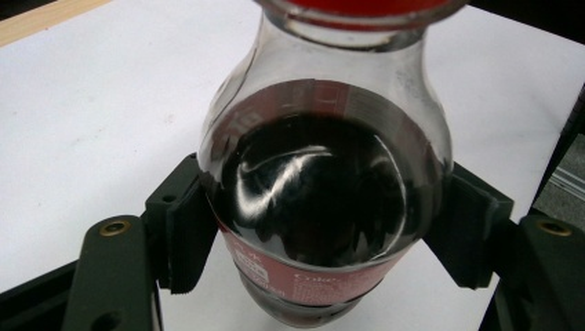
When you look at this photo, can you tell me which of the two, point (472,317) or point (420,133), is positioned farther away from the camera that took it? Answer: point (472,317)
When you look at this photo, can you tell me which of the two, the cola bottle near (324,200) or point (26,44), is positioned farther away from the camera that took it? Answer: point (26,44)
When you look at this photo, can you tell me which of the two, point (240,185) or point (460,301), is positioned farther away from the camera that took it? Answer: point (460,301)
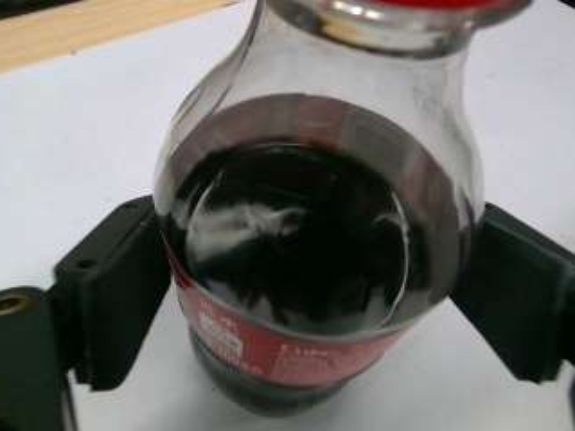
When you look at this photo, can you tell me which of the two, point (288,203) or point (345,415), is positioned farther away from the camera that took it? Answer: point (345,415)
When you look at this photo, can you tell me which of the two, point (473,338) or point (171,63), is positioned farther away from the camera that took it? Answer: point (171,63)
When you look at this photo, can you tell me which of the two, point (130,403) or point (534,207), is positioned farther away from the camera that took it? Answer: point (534,207)
